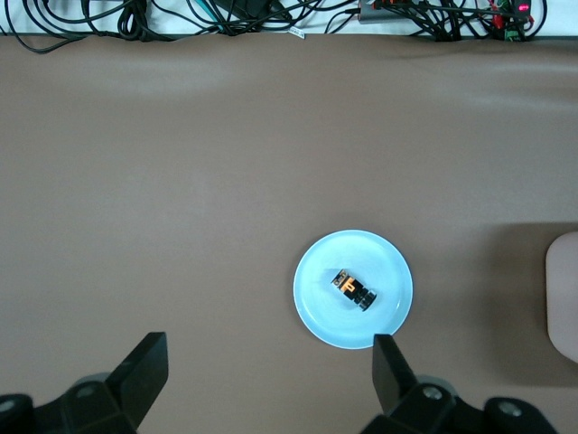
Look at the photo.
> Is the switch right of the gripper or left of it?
Right
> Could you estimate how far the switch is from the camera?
52.5 centimeters
